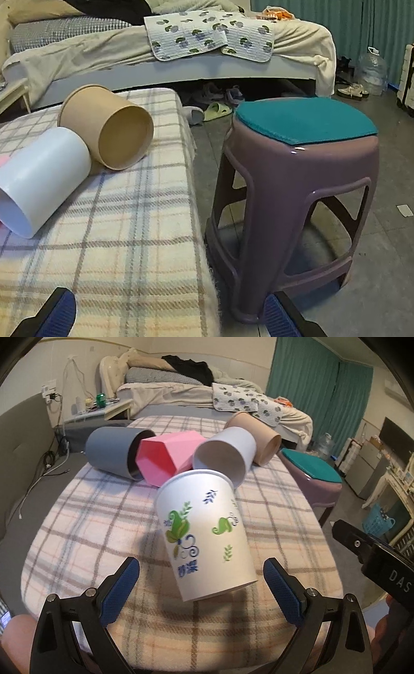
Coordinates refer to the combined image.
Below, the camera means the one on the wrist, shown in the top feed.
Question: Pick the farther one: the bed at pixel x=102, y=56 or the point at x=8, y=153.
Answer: The bed at pixel x=102, y=56.

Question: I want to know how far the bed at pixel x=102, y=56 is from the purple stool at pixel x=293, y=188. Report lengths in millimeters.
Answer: 1265 millimeters.

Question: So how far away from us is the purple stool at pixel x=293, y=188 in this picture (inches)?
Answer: 17.2 inches.

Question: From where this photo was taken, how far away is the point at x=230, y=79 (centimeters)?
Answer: 169.3 centimeters.

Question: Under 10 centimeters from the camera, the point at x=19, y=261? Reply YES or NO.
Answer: NO.

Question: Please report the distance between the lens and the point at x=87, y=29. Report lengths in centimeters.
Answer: 130.1 centimeters.

